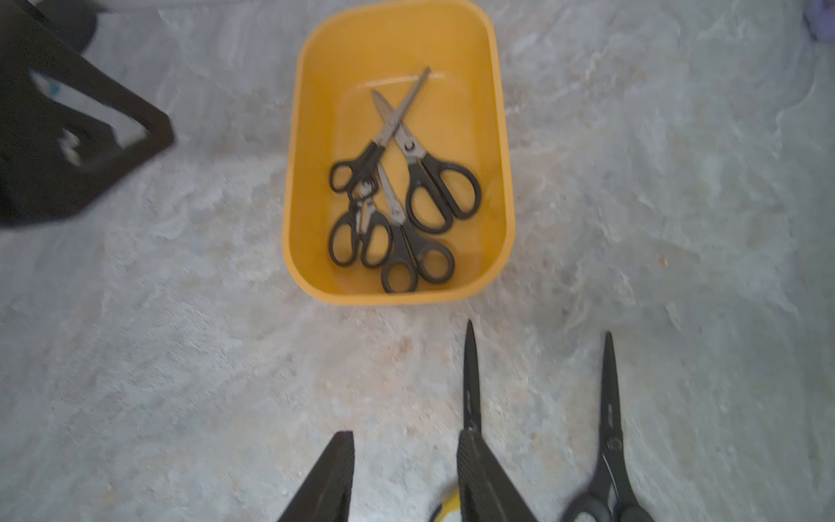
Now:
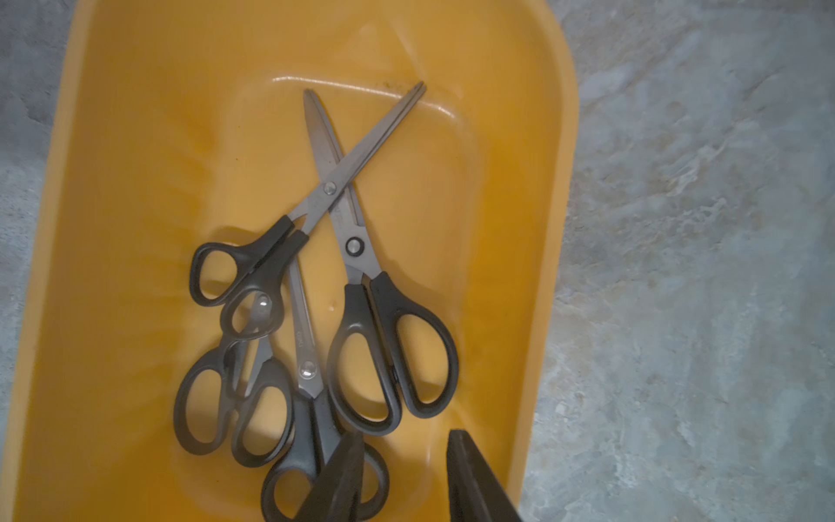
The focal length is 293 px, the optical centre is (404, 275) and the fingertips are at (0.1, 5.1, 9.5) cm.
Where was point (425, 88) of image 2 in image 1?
[430, 68]
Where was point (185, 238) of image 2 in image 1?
[324, 168]
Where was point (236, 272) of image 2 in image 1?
[351, 173]
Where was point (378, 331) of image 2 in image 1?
[430, 179]
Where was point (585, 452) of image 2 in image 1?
[578, 227]
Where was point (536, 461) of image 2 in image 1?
[546, 239]
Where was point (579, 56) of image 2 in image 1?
[507, 36]
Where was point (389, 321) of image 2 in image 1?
[435, 171]
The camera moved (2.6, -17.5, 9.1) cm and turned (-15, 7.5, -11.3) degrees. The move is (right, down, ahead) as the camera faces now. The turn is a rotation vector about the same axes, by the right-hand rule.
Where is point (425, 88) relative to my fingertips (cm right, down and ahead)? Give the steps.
Match in image 1: (430, 68)
Lens distortion: small, but non-square pixels can throw off triangulation
Depth by eye ≈ 15.7 cm
Right of the camera ≈ 1.2 cm
Down from the camera ≈ -9.4 cm
Offset = (right, down, depth) - fingertips = (1.2, -9.4, 15.7) - (0.1, 5.1, 9.5) = (1.1, -14.5, 6.2) cm
Between the fingers? no
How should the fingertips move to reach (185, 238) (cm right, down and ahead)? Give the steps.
Match in image 1: (324, 168)
Lens distortion: small
Without the rotation = (324, 168) rotated by (15, -7.5, 11.3) degrees = (301, 40)
Disparity in y = 40 - 238 = -198 px
Pixels from centre = 40 - 275 = -235 px
Depth = (focal length · move down - pixels from centre · move ahead) / disparity = (293 · (-17.5) - (-235) · 9.1) / (-198) = (-5127.5 - (-2138.5)) / (-198) = -2989 / (-198) = 15.1 cm
Right of the camera = (x - centre x) · depth / focal length = (185 - 404) · 15.1 / 293 = -11.3 cm
Down from the camera = (y - centre y) · depth / focal length = (238 - 275) · 15.1 / 293 = -1.9 cm
Offset = (right, down, depth) - fingertips = (-11.3, -1.9, 15.1) - (0.1, 5.1, 9.5) = (-11.4, -7.0, 5.6) cm
Between the fingers? no
